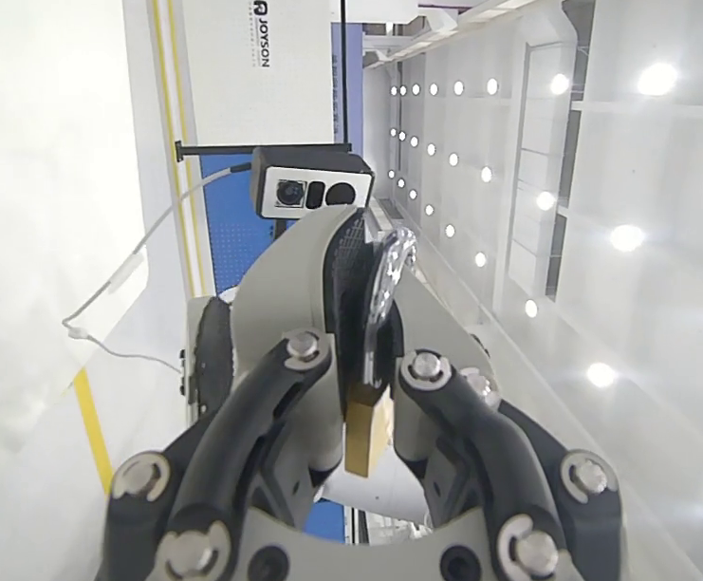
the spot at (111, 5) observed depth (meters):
0.54
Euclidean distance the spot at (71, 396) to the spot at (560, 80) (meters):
7.54
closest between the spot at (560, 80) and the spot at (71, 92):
spot at (71, 92)
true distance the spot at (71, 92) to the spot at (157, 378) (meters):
2.64
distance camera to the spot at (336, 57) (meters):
2.91
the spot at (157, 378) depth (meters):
2.84
